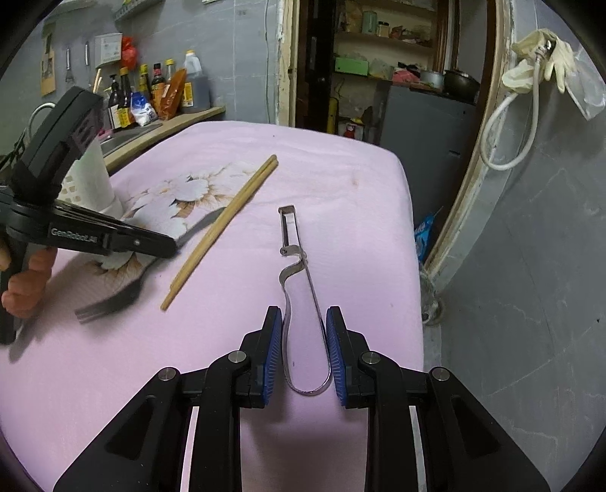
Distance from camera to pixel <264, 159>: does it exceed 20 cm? Yes.
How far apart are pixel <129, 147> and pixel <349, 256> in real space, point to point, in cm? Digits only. 59.7
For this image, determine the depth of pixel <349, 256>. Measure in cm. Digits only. 17.6
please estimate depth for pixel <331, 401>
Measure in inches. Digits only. 4.0
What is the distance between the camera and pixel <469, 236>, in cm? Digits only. 76.0
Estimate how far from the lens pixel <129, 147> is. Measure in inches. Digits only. 16.8
